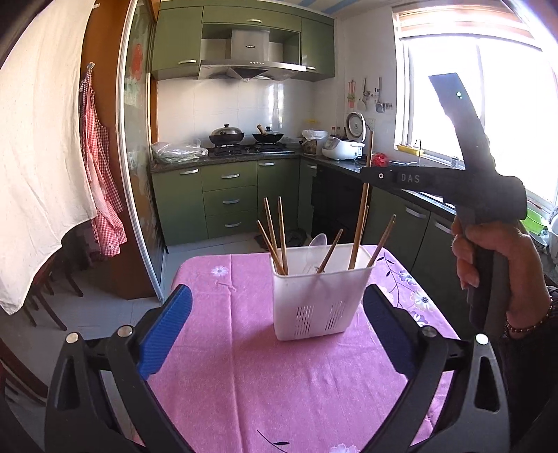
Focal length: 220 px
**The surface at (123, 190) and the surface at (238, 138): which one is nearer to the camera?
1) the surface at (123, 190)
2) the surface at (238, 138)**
1

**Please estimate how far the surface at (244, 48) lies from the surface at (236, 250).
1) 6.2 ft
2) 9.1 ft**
1

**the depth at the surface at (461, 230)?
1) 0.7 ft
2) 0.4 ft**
2

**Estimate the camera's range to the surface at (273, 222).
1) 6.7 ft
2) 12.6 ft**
1

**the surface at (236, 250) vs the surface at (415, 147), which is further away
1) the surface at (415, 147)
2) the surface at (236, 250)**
2

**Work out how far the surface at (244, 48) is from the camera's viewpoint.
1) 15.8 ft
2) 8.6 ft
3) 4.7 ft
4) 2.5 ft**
3

